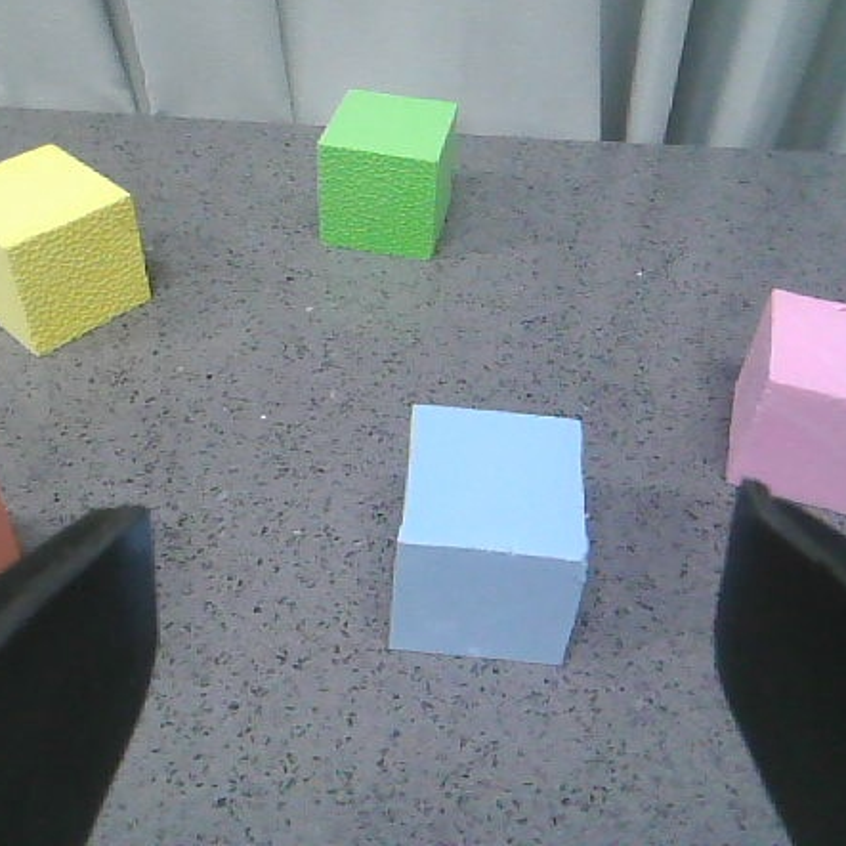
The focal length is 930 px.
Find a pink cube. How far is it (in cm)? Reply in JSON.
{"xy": [841, 415], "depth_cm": 34.9}
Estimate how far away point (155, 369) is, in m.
0.420
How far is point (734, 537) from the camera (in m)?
0.105
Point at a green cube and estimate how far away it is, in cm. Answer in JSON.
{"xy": [386, 149], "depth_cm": 45.9}
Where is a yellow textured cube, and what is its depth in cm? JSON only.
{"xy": [42, 233], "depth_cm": 39.2}
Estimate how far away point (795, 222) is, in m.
0.541
